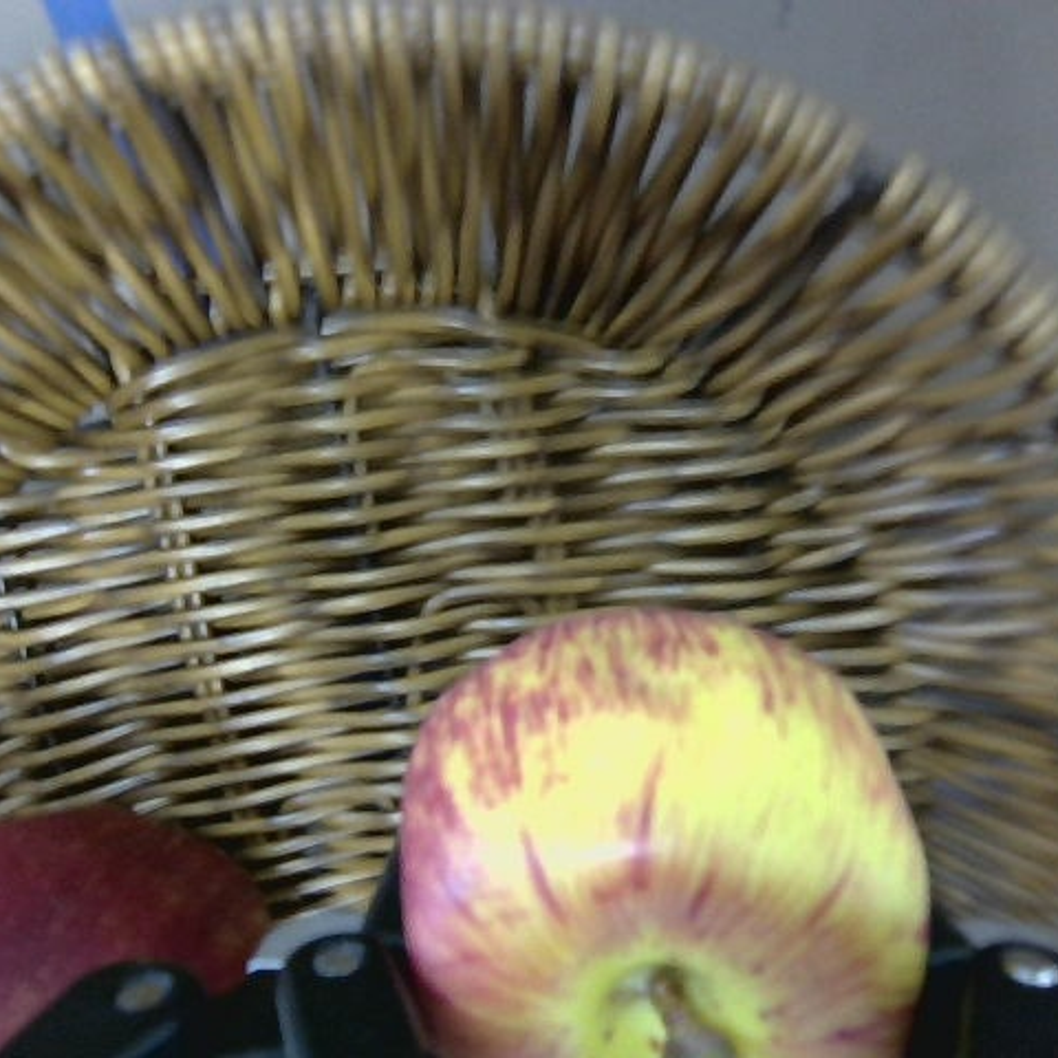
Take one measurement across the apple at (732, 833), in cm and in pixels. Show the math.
Real size ≈ 5.8 cm
Edges: (402, 833), (918, 833)
Size in the image = 918 - 402 = 516 px
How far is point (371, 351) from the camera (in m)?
0.194
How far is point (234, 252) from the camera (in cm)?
18.3
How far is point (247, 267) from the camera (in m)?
0.186
